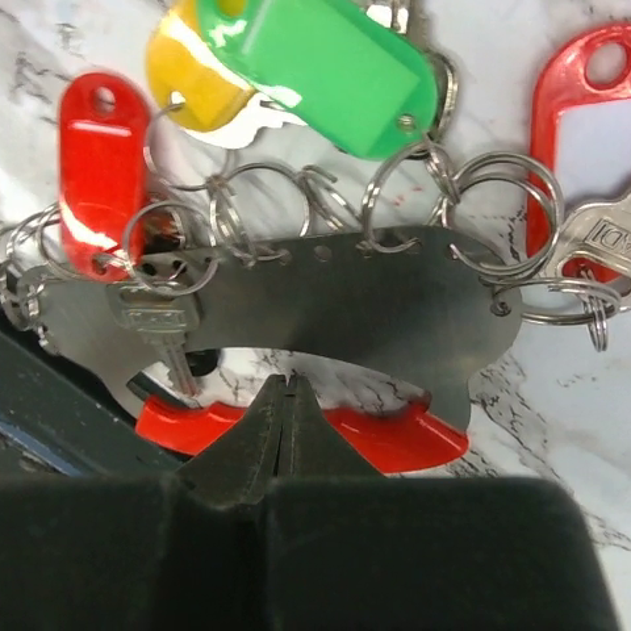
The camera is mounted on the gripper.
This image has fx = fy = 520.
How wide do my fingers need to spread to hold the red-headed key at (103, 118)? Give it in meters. 0.02m
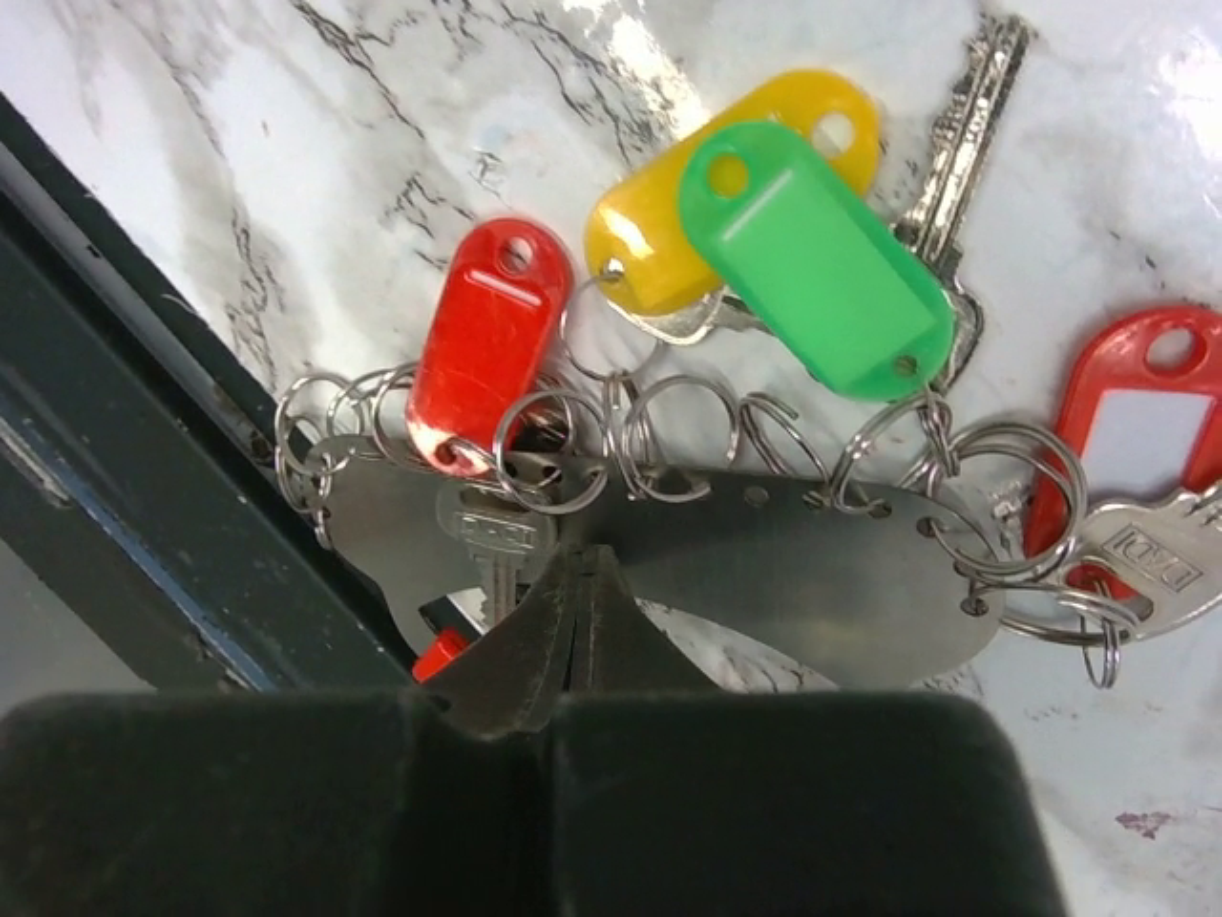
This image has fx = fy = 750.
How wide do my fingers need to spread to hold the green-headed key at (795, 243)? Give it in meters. 0.02m
